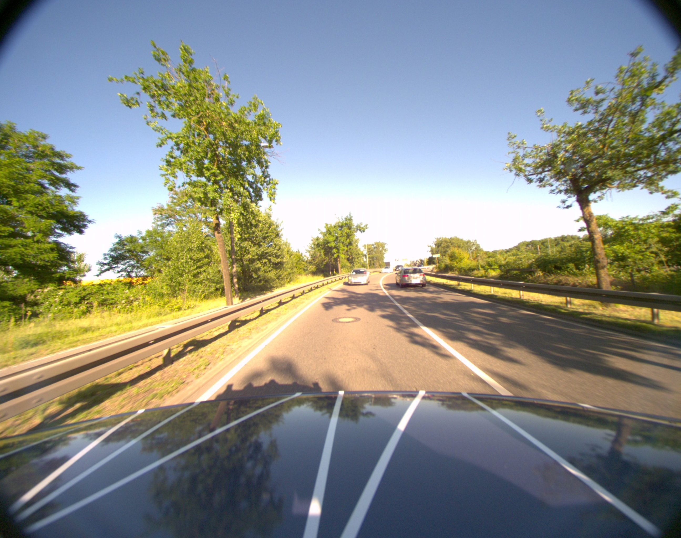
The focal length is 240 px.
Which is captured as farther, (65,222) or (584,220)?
(65,222)

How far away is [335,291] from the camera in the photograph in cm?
1661

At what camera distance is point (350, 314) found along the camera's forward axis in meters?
8.68

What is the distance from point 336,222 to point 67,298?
24.2m

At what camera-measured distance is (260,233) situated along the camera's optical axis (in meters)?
19.5

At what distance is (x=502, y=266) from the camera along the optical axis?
63.1 feet

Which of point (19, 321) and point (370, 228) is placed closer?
point (19, 321)

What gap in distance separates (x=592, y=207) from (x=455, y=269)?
823 inches

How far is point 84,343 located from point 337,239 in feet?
79.0

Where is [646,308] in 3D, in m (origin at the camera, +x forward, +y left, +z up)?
(4.85, -6.19, -0.75)

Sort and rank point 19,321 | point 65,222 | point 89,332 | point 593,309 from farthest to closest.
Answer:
point 65,222 → point 19,321 → point 89,332 → point 593,309

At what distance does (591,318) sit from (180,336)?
9.53 meters

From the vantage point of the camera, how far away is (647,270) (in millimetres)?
9250

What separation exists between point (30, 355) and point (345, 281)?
22.3 metres

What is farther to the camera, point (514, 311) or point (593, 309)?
point (514, 311)

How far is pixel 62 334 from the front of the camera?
6.64 meters

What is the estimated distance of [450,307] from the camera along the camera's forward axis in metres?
9.46

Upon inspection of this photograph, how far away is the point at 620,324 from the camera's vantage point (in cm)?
570

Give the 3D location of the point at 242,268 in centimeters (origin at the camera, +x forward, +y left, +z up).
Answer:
(2050, 849, 23)

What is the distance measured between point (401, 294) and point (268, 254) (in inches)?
458

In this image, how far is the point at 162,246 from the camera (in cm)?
1939

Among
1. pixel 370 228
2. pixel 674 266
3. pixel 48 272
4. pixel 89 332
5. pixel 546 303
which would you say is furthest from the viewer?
pixel 370 228

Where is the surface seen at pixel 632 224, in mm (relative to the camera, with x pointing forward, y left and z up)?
(10556, -12843, 2095)
